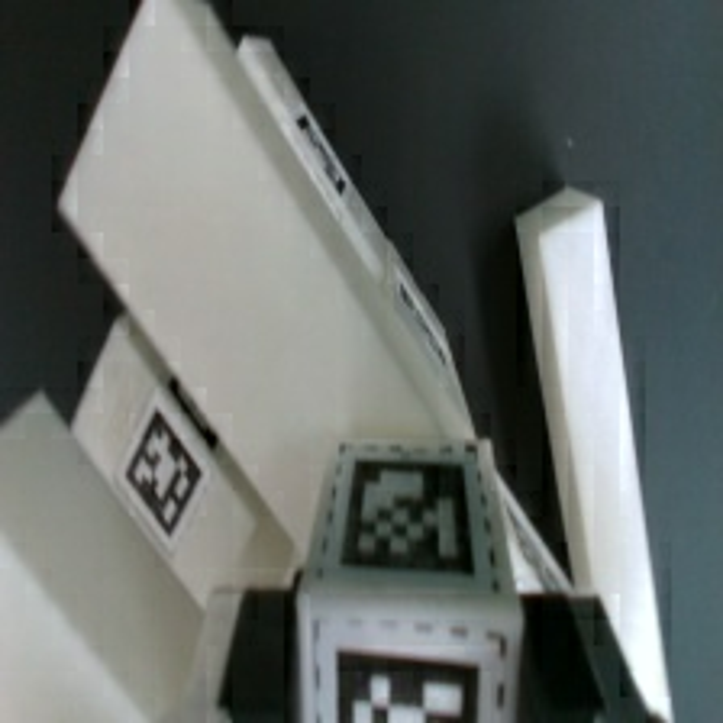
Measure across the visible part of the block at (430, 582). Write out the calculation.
Real size ≈ 2.8 cm
Endpoints: (301, 582), (511, 582)
Apparent size = 511 - 301 = 210 px
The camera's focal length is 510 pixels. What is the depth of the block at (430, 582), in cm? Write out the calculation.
Distance = focal length * real size / apparent size = 510 * 2.8 / 210 = 6.8 cm
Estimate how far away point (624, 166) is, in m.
0.187
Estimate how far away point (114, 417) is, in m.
0.175
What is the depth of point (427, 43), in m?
0.182
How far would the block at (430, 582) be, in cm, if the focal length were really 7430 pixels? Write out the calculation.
Distance = focal length * real size / apparent size = 7430 * 2.8 / 210 = 99.1 cm
